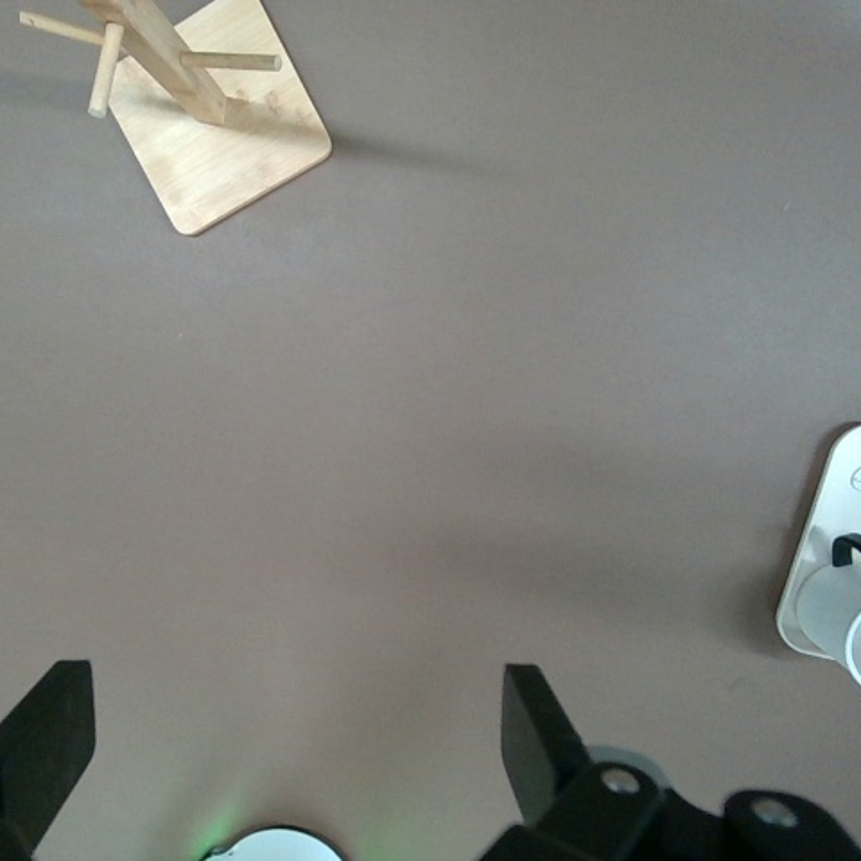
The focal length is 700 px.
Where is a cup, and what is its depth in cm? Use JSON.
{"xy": [842, 621], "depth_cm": 57.8}
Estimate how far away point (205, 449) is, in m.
0.67
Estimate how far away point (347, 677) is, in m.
0.70
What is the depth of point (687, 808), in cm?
10.6
